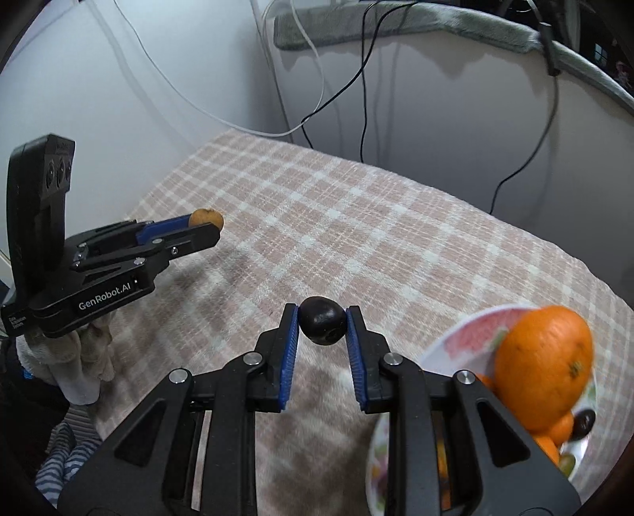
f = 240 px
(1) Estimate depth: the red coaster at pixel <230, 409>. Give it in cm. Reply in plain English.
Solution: I don't see the red coaster anywhere in the frame.
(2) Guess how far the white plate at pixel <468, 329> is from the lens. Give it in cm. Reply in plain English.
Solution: Looking through the camera, the white plate at pixel <468, 329> is about 12.0 cm away.
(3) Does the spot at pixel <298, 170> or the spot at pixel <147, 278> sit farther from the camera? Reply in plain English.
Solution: Comparing the spot at pixel <298, 170> with the spot at pixel <147, 278>, the object at greater depth is the spot at pixel <298, 170>.
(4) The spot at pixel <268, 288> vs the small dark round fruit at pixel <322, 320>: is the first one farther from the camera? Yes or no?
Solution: yes
